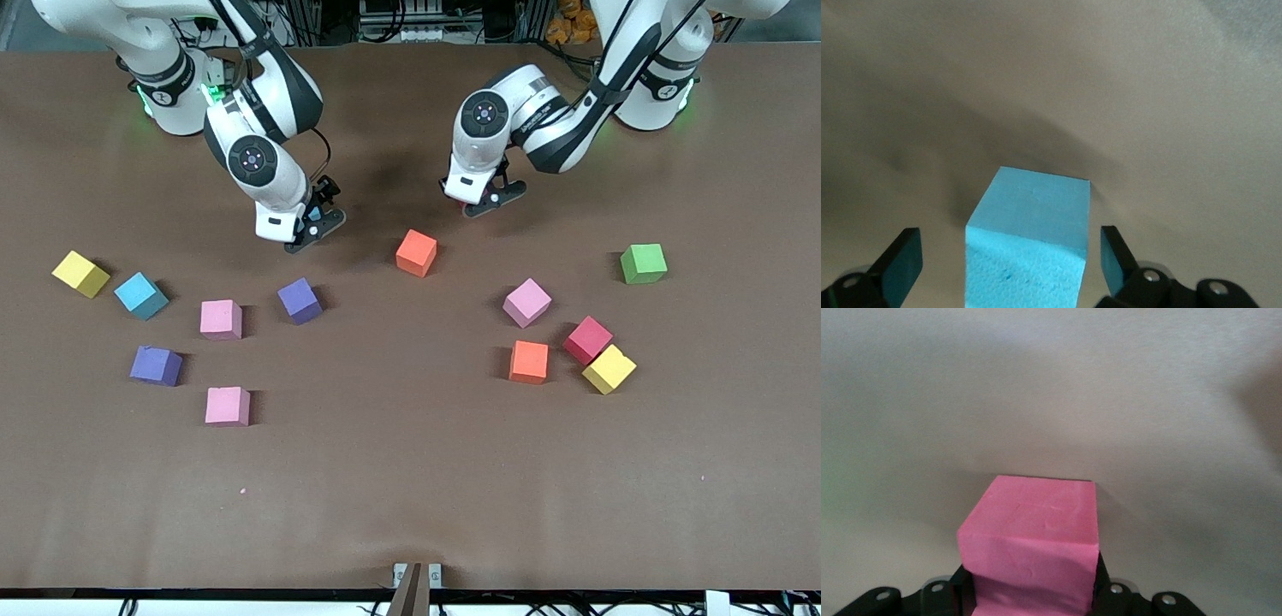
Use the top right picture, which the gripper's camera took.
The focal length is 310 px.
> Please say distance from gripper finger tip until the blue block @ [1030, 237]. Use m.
0.028 m.
